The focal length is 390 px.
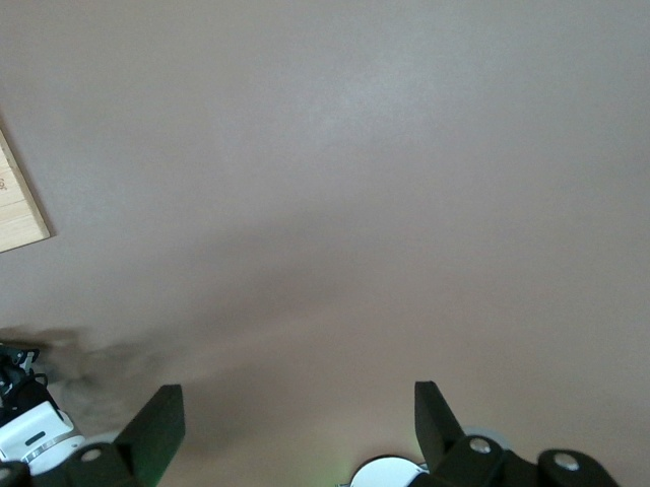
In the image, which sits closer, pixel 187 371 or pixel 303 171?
pixel 303 171

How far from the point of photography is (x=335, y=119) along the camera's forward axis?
0.581 metres

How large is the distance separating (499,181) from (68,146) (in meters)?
0.655

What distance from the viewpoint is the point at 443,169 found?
0.600 m

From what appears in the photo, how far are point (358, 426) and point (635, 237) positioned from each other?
0.560m

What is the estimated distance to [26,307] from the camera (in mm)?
640

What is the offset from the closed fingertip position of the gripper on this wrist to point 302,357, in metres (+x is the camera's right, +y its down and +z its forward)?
(-0.032, 0.132, 0.504)

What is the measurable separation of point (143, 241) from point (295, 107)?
31.6cm

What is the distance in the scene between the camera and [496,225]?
620 millimetres

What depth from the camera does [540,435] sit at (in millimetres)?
709

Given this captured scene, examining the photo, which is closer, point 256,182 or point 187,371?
point 256,182

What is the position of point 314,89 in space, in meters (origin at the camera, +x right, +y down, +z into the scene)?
(-0.019, -0.226, 0.570)

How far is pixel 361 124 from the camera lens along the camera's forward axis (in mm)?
583

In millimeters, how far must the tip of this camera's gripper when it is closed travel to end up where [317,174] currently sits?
466

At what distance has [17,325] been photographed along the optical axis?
0.646 metres

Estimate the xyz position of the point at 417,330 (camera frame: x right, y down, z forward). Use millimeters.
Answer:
(152, 143, 659)

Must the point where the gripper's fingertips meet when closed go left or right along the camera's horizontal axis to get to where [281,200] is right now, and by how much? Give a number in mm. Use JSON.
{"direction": "left", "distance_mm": 59}

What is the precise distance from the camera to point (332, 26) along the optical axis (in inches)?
21.72

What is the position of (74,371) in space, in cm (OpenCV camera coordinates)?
(-43.3, 21.8, 66.7)

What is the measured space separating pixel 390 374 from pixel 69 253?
1.848 ft

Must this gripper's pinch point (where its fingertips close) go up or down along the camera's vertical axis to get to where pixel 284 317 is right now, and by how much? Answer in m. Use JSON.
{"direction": "down", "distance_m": 0.059}

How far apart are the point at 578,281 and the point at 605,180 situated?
16.7 cm

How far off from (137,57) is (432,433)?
0.623 m

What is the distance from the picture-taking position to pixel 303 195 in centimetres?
60.5
